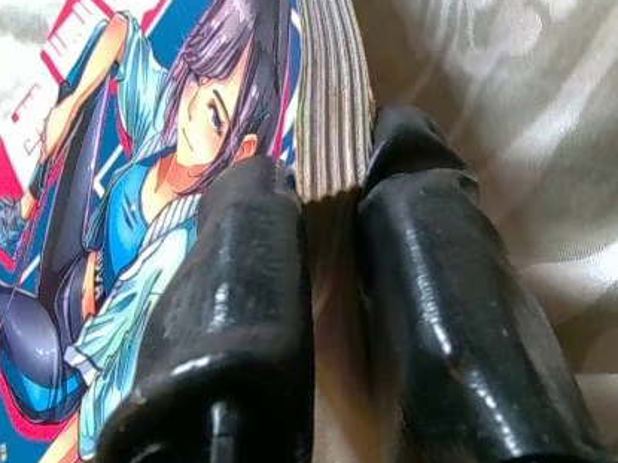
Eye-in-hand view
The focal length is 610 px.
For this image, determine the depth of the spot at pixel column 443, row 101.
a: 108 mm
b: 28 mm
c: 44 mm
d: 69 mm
a
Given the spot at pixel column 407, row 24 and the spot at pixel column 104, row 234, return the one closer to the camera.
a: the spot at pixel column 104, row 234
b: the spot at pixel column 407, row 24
b
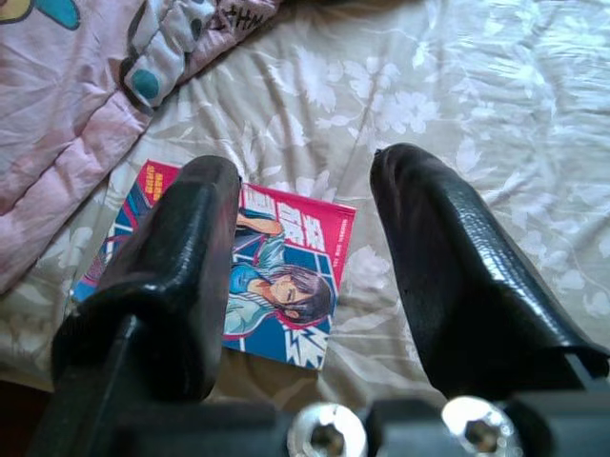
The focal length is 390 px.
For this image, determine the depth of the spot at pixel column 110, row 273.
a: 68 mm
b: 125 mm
a
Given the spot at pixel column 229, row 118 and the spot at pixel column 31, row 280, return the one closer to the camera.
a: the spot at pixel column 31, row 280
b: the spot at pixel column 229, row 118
a
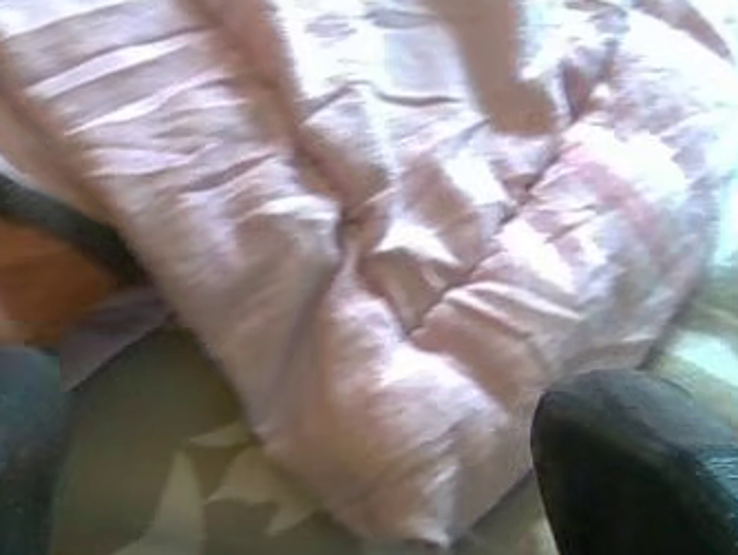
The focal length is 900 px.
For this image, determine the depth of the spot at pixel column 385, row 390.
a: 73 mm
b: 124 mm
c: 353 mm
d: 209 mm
d
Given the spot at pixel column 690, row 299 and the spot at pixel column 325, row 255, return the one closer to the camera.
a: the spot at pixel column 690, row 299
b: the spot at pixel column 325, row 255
b
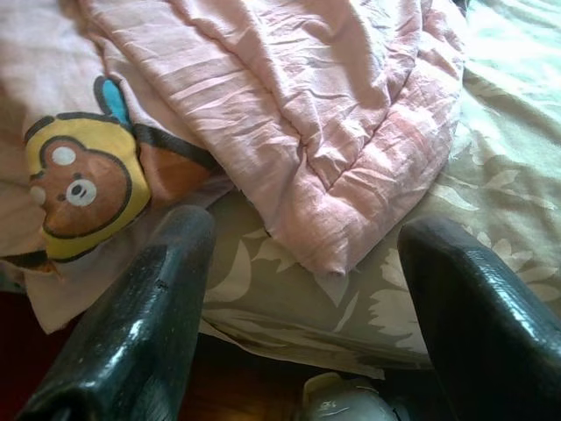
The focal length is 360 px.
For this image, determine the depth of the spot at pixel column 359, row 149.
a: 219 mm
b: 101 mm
a
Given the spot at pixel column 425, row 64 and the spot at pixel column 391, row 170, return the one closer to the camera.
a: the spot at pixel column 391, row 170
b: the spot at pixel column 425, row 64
a
